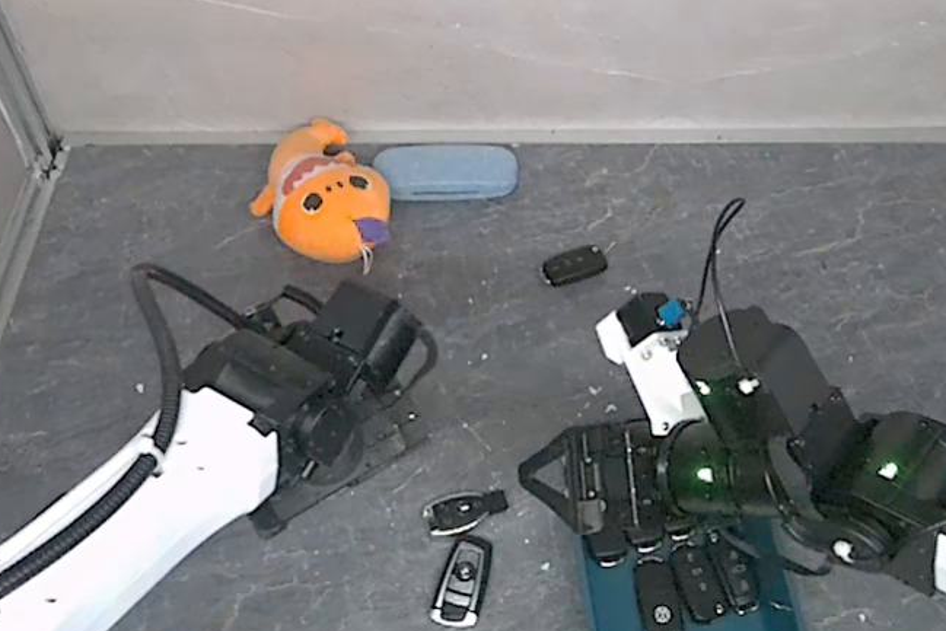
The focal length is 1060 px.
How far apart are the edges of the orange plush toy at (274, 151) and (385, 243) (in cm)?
16.3
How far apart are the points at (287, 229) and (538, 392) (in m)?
0.302
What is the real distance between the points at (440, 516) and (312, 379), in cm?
38.4
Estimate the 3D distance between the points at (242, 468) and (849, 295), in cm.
74.7
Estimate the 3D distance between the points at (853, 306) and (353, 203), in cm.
52.0
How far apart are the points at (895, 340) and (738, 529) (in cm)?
28.1
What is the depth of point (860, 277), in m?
1.108
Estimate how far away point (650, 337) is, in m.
0.690
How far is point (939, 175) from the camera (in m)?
1.204
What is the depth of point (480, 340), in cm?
106.1
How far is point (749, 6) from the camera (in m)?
1.139
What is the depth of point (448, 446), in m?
0.985
